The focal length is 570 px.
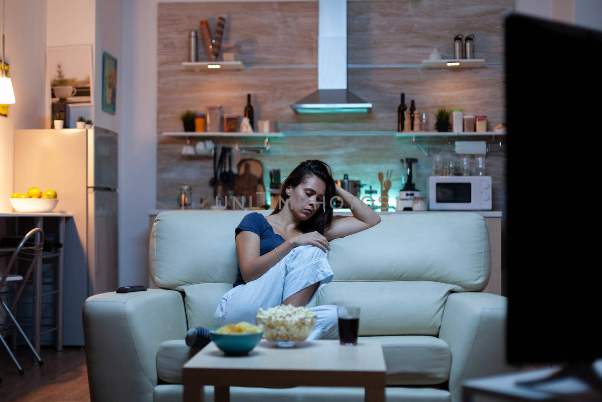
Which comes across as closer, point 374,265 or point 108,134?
point 374,265

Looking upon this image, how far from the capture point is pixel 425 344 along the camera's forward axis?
200cm

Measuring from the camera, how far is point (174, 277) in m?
2.44

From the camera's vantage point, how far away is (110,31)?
498cm

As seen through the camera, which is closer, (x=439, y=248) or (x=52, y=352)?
(x=439, y=248)

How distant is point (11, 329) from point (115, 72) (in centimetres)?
233

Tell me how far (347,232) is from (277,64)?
3.09m

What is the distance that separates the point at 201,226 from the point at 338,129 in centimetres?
296

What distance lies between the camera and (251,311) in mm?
2156

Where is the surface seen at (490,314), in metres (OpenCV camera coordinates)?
(0.63, 0.38, 1.90)

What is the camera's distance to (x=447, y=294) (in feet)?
7.95

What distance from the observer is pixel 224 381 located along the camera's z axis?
1297 millimetres

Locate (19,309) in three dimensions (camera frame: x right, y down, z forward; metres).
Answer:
(-2.02, 0.78, 4.12)

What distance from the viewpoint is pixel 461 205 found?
15.5 ft

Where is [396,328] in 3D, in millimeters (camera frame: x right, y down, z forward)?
(400, 533, 2400)

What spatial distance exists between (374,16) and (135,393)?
4.21 metres

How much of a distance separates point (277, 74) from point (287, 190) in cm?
297

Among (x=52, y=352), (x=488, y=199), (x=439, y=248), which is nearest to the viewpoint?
(x=439, y=248)

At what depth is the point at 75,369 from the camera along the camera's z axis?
3.42 meters

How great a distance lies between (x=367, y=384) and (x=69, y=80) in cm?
409

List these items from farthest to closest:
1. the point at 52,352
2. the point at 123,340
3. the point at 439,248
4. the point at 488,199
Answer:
the point at 488,199 > the point at 52,352 > the point at 439,248 > the point at 123,340

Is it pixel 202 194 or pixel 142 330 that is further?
pixel 202 194

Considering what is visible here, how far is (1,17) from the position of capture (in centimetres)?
398
